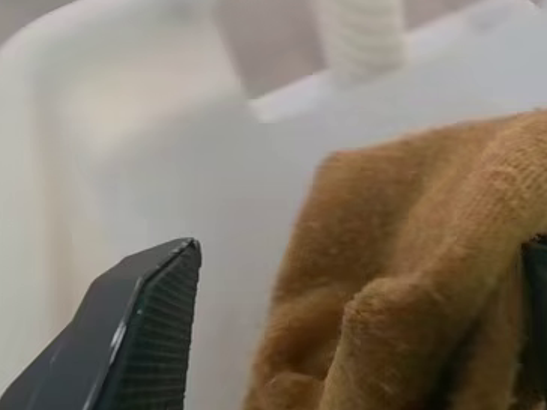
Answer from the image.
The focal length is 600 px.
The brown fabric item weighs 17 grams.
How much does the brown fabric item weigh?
The brown fabric item weighs 17 grams.

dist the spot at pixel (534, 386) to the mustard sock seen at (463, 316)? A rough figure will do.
16 millimetres.

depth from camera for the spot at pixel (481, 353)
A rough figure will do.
83 millimetres.

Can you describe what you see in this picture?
A soft, fuzzy piece of fabric is by the dark gripper fingers, with a blurry white surface behind it.

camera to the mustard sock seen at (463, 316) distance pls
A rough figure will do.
81 millimetres.

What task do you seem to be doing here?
Handling a piece of fabric

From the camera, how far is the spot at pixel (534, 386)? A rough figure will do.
84 millimetres.

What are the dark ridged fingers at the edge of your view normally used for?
They are used for gripping and holding objects.

